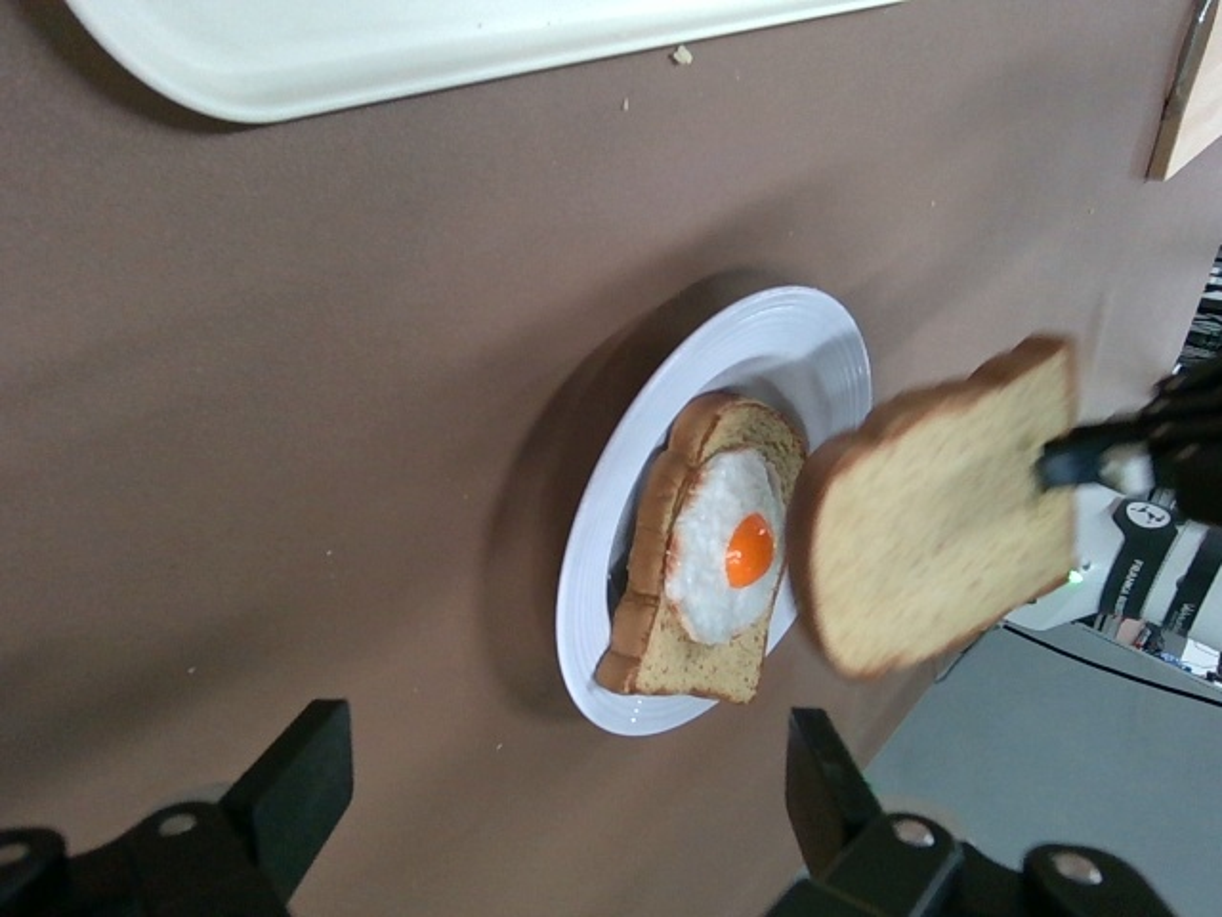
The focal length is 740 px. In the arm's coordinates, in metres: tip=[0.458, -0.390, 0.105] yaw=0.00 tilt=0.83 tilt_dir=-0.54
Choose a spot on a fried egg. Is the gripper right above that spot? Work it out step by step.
Fried egg: pixel (728, 551)
Going straight down, the gripper lands at: (342, 543)
Offset right in the picture ≈ 0.146 m
Offset up in the picture ≈ -0.050 m
Picture right, in the arm's axes = (cos(yaw), sin(yaw)) = (cos(0.00), sin(0.00)) = (1.000, 0.000)
Picture up, in the arm's axes = (-sin(yaw), cos(yaw)) = (0.000, 1.000)
Move = offset right × picture right + offset up × picture up = 0.146 × (1.000, 0.000) + (-0.050) × (0.000, 1.000) = (0.146, -0.050) m
Target = tip + move = (0.458, -0.390) + (0.146, -0.050) = (0.604, -0.440) m
Distance to move = √(0.146² + (-0.050)²) = 0.154 m
Lined up (within 0.02 m)? 0.154 ≥ 0.02, so no
